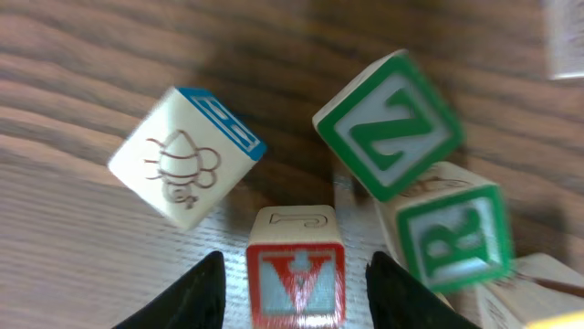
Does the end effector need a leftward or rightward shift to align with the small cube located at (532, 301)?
right
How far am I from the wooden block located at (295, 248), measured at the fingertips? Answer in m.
The wooden block located at (295, 248) is 0.014 m away.
